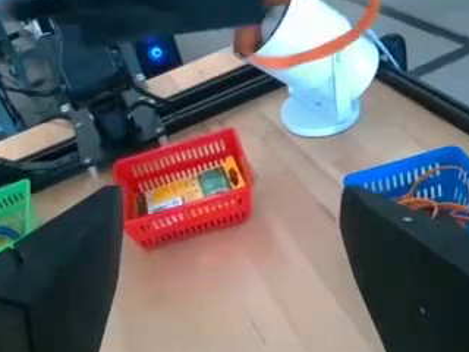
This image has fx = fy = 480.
fingertip move to the red tray @ [183, 217] (L/R, U/D, F/B): 0.8 inches to the left / 8.3 inches down / 13.4 inches forward
